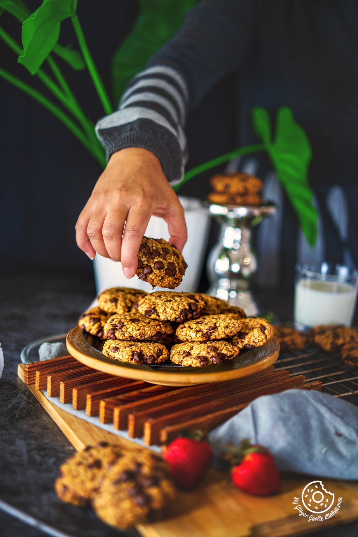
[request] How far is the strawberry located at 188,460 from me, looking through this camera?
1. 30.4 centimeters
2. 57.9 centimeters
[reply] 2
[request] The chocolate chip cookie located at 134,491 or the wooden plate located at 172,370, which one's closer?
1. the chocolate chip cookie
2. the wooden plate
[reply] 1
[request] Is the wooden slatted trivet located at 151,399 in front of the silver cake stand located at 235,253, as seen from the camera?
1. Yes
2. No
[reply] 1
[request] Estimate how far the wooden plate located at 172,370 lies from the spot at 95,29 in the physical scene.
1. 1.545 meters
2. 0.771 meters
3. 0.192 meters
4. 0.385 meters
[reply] 2
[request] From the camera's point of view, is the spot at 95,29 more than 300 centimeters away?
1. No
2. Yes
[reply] 1
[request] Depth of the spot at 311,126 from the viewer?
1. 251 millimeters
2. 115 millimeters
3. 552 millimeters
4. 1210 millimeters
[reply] 4
